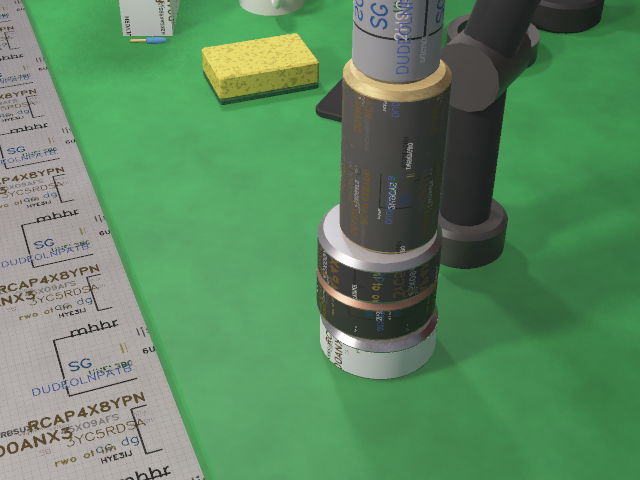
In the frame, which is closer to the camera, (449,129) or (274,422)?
(274,422)

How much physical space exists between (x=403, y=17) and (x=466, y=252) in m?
0.282

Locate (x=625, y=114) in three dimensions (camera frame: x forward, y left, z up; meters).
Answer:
(1.030, -0.301, 0.124)

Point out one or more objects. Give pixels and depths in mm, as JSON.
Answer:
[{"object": "sponge", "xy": [260, 68], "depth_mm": 1033}]

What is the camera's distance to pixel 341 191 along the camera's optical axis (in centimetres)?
68.1

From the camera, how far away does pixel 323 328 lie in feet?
2.437

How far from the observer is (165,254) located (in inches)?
33.48

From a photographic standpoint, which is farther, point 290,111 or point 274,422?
point 290,111

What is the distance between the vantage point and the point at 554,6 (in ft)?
3.762

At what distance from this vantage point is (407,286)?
2.259 ft

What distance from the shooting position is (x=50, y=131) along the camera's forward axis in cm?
231.6

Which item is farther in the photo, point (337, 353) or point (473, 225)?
point (473, 225)

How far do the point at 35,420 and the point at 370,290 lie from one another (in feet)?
3.612

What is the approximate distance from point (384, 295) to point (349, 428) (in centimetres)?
9.5

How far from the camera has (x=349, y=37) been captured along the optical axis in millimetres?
1155

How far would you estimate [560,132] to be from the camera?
100.3 centimetres

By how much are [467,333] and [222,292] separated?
191 mm

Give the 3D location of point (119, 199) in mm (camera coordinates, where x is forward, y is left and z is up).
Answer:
(910, 175, 35)
